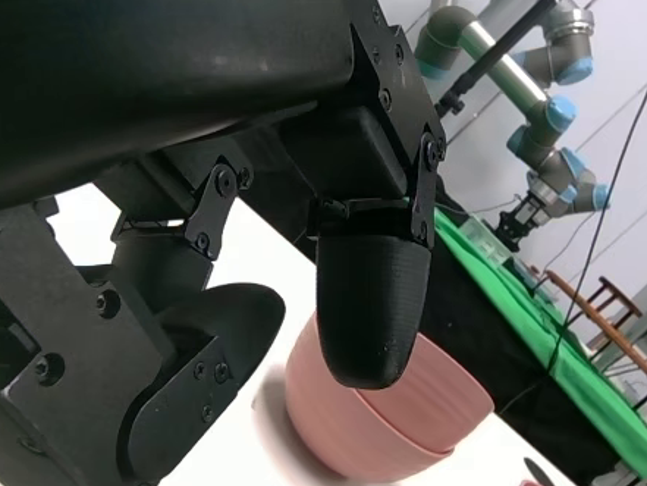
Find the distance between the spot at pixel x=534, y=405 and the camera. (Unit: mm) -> Somewhere near 1070mm.
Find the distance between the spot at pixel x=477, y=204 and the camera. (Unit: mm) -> Somewhere near 2187mm.
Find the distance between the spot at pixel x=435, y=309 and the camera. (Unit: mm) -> Somewhere near 1020mm.
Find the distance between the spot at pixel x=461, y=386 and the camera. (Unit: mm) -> Somewhere near 314mm.
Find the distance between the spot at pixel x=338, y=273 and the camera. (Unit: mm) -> Somewhere near 134mm.
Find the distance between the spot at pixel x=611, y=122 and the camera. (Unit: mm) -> Somewhere near 2240mm.
